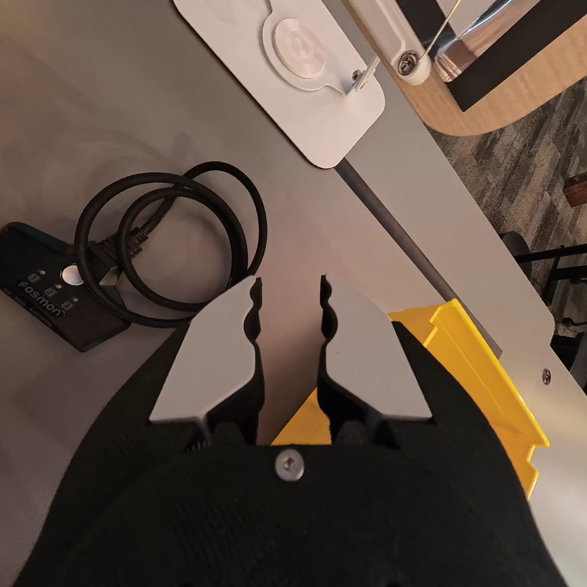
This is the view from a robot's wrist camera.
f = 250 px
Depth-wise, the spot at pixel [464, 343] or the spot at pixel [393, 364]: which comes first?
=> spot at pixel [393, 364]
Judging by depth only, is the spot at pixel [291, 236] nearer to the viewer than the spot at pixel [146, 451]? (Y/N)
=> N
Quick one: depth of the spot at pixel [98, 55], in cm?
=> 20.6
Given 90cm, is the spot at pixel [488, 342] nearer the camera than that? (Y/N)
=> Y
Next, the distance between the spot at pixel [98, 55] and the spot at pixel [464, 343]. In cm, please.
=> 41.5
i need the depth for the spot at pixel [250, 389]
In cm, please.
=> 7.1
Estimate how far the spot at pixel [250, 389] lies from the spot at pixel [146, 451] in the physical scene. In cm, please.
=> 2.7
